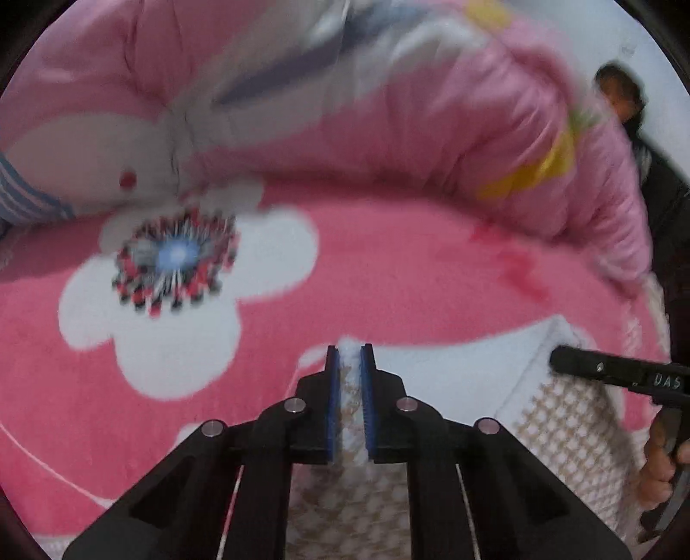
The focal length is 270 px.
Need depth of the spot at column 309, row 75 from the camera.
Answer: 0.156 m
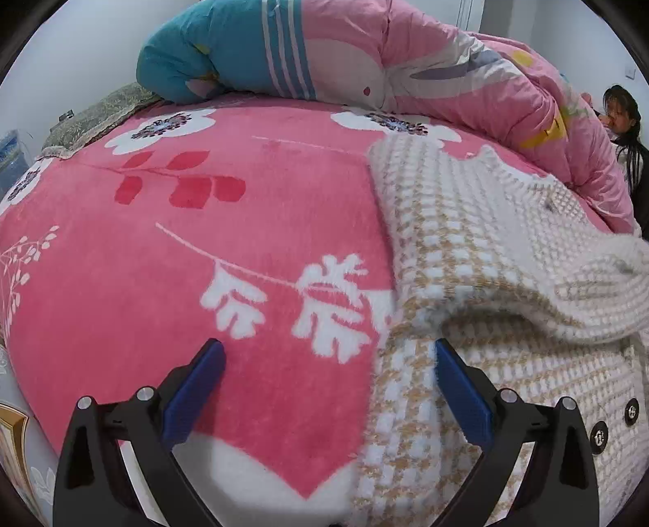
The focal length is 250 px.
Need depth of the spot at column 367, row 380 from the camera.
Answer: 0.108 m
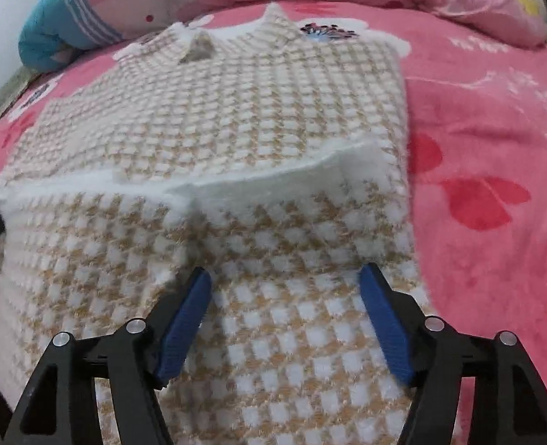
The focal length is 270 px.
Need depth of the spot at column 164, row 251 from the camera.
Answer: 0.114 m
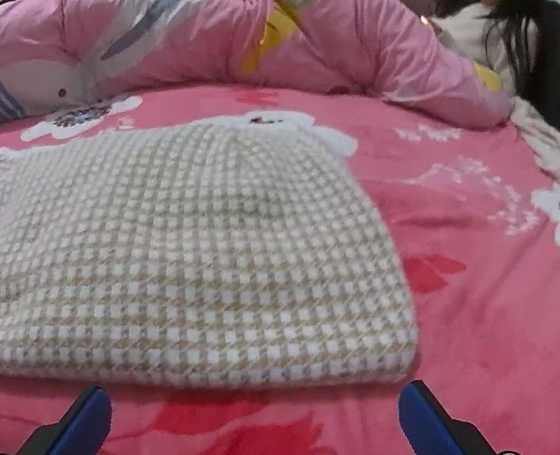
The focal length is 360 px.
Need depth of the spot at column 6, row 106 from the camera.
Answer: 0.603 m
